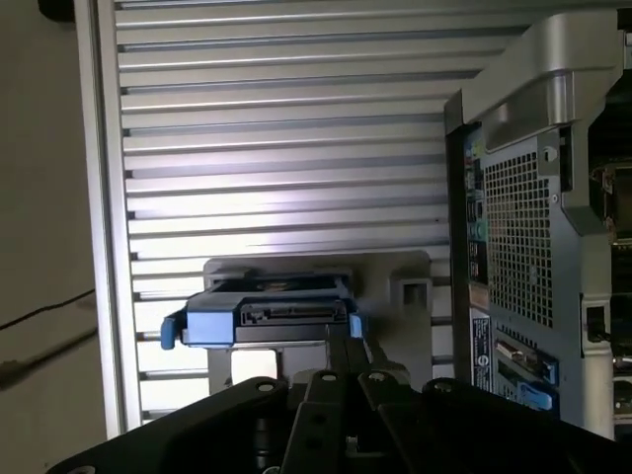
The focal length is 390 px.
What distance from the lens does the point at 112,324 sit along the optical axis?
378 millimetres

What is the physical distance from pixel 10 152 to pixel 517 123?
1382mm

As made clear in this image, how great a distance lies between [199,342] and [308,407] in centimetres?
14.3

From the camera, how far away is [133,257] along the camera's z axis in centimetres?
37.9

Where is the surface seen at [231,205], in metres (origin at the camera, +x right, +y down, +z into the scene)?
(-0.082, -0.034, 0.376)

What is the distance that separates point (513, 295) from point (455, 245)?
0.089 m

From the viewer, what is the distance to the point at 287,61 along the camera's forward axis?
0.369 m

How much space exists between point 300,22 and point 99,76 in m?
0.202

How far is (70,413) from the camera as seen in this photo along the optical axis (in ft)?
3.809

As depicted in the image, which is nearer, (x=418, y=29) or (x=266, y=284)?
(x=266, y=284)

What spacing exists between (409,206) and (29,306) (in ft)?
4.108

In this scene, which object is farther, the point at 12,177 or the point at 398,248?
the point at 12,177

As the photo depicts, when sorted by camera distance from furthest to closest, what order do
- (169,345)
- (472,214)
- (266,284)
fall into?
(472,214) > (266,284) > (169,345)

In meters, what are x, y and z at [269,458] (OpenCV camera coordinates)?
(-0.013, 0.060, 0.106)

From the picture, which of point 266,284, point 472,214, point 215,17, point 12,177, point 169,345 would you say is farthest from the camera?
point 12,177

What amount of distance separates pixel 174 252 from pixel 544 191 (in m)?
0.314

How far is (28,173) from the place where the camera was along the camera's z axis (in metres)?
1.146

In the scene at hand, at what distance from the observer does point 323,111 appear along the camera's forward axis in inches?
14.63

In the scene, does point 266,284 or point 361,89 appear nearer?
point 266,284

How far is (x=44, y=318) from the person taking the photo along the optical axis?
115.4cm

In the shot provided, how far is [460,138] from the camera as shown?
0.352 m

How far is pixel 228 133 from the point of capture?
1.223ft

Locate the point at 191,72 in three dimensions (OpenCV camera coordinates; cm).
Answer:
(-12.0, -16.2, 37.1)
